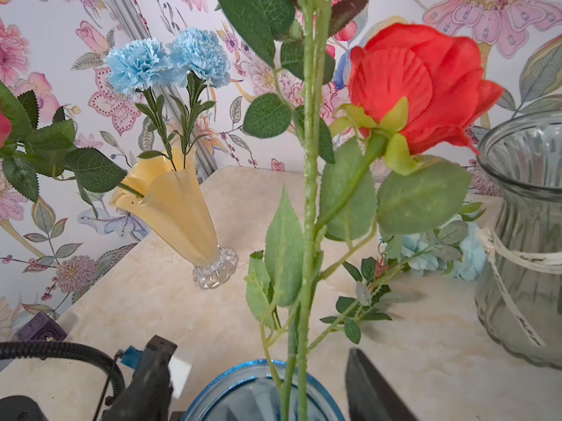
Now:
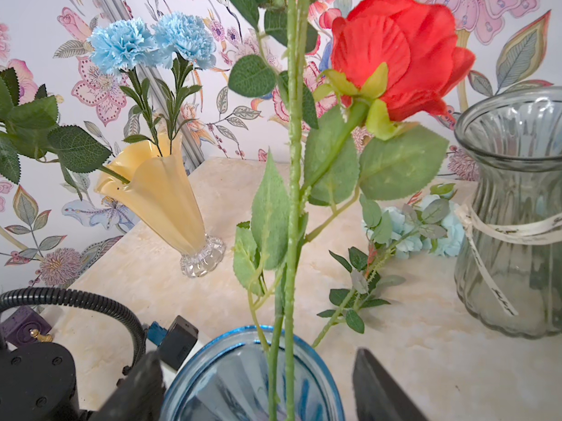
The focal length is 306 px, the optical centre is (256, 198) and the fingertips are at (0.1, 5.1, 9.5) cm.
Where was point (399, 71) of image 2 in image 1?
[421, 105]
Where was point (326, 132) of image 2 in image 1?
[342, 165]
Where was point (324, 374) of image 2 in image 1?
[336, 416]
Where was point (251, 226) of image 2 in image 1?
[264, 258]
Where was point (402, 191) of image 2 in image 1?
[422, 225]
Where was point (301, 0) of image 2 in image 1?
[318, 35]
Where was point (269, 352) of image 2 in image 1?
[282, 388]
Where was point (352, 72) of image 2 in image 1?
[370, 105]
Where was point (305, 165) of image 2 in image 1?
[321, 200]
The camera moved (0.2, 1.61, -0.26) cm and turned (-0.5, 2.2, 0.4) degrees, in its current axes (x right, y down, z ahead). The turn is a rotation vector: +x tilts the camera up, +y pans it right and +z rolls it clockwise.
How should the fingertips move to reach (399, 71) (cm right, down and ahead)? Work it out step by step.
In image 1: (421, 105)
Lens distortion: small, but non-square pixels can throw off triangulation
Estimated depth ~ 15.9 cm
Right of the camera ~ 7.5 cm
Down from the camera ~ -6.1 cm
Offset = (right, down, depth) - fingertips = (7.5, -6.1, 15.9) - (0.1, 5.1, 9.5) = (7.4, -11.2, 6.4) cm
Between the fingers? no
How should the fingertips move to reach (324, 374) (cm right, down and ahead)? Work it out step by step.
In image 1: (336, 416)
Lens distortion: small
Corrected for the turn = (336, 416) rotated by (0.5, -2.2, -0.4) degrees = (325, 409)
Disparity in y = 409 - 374 = 35 px
Pixels from centre = 409 - 198 = 211 px
Depth = (focal length * move down - pixels from centre * move ahead) / disparity = (306 * 1.61 - 211 * (-0.26)) / 35 = (492.66 - (-54.86)) / 35 = 547.52 / 35 = 15.6 cm
Right of the camera ~ 3.5 cm
Down from the camera ~ 8.4 cm
Offset = (right, down, depth) - fingertips = (3.5, 8.4, 15.6) - (0.1, 5.1, 9.5) = (3.4, 3.3, 6.1) cm
Between the fingers? no
